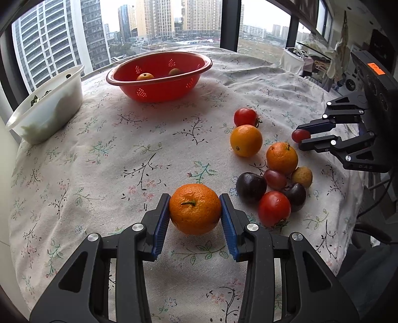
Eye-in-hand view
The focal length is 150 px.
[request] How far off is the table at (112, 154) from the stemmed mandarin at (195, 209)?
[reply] Approx. 15.9 centimeters
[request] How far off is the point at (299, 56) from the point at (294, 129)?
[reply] Approx. 177.5 centimeters
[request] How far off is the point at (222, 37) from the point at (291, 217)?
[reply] Approx. 118.1 centimeters
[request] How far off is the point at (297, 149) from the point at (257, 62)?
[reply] Approx. 44.5 centimeters
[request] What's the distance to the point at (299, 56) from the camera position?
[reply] Approx. 114.9 centimeters
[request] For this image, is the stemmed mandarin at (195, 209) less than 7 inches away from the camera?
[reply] Yes
